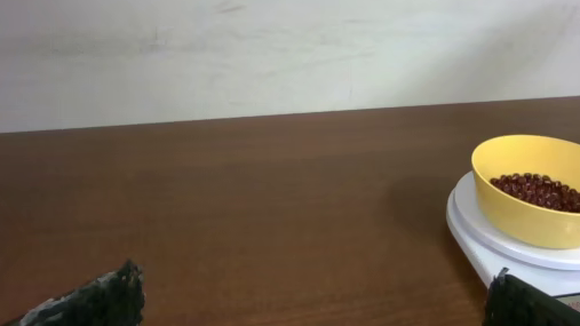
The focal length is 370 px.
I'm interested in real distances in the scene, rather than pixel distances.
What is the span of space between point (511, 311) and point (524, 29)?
0.639 m

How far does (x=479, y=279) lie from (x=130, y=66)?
543mm

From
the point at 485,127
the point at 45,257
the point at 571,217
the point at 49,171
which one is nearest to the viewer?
the point at 571,217

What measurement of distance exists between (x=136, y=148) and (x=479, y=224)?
1.500 feet

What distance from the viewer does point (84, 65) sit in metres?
0.575

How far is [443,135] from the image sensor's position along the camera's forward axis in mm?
528

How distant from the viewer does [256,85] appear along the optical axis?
59.9cm

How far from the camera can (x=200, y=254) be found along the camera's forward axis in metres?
0.352

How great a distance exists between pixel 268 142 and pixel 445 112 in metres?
0.299

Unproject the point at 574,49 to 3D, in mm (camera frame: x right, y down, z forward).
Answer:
(486, -194, 588)

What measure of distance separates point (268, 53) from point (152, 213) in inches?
11.80

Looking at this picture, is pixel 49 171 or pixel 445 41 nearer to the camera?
pixel 49 171

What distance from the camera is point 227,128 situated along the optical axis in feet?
1.925

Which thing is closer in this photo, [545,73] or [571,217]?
[571,217]

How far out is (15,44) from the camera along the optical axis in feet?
1.825

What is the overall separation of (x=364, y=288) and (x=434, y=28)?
44.3 cm

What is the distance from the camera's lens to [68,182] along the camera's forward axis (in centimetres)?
47.5

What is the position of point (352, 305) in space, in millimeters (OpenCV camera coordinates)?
(50, 112, 290)

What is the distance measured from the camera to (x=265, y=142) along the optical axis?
0.541 metres

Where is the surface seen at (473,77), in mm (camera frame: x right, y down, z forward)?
(312, -146, 606)

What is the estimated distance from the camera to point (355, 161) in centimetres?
47.8

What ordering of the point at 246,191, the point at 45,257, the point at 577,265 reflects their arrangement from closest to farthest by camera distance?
1. the point at 577,265
2. the point at 45,257
3. the point at 246,191

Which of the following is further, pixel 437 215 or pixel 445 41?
pixel 445 41
